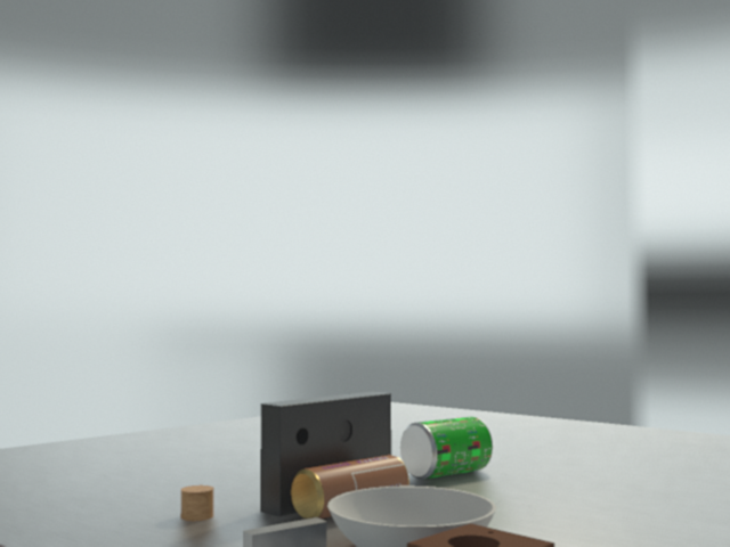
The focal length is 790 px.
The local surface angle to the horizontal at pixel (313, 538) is 90 degrees.
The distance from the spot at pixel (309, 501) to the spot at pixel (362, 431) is 14.2 cm.
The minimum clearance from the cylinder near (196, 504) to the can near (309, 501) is 8.4 cm.
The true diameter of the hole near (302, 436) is 1.9 cm.
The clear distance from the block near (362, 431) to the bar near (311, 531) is 10.4 cm.
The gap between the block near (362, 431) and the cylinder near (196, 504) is 5.0 cm.
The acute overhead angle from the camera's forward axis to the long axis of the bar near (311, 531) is 55 degrees.
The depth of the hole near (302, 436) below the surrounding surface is 1.8 cm.
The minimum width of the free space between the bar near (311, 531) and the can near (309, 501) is 5.9 cm.
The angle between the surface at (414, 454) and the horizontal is 90 degrees.
